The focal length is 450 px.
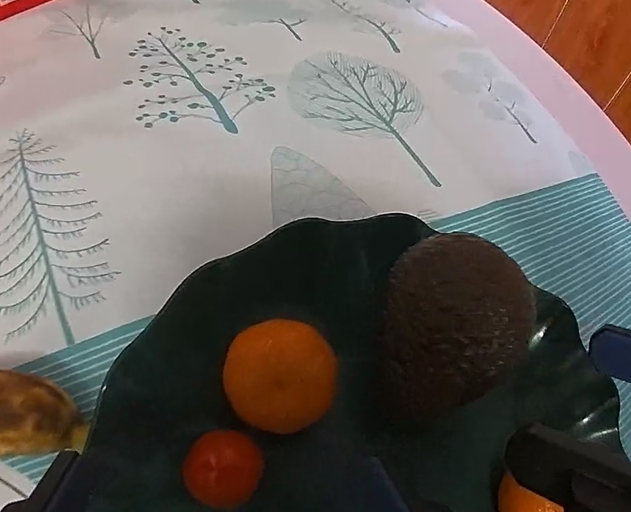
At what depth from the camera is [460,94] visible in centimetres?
31.5

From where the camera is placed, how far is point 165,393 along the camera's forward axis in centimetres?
14.8

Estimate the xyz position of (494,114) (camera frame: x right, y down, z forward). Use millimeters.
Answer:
(138, -110, 312)

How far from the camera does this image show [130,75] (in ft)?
0.858

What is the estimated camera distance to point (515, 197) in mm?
269

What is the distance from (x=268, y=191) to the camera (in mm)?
228

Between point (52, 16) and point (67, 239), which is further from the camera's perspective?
point (52, 16)

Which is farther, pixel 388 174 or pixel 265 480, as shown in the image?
pixel 388 174

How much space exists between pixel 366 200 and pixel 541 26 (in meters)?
1.832

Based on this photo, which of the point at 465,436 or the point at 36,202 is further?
the point at 36,202

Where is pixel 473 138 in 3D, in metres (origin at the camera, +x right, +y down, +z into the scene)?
(0.109, -0.083, 0.289)

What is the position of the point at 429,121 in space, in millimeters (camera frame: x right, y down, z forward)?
(78, -90, 286)

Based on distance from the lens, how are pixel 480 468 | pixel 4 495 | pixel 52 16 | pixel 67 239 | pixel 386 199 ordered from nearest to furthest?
pixel 4 495 → pixel 480 468 → pixel 67 239 → pixel 386 199 → pixel 52 16

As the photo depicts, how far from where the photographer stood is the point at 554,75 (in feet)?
1.275

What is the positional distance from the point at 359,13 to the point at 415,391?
0.329 metres

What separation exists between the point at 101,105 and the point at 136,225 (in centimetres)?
10.0

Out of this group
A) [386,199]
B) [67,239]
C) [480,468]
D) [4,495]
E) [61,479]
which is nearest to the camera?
[61,479]

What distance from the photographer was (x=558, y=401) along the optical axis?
7.24 inches

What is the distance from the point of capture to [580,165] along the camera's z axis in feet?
1.023

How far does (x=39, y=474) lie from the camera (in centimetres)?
13.7

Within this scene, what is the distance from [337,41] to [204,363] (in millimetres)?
267

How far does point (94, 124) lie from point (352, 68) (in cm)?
17.6

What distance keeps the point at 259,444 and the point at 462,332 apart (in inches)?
3.28
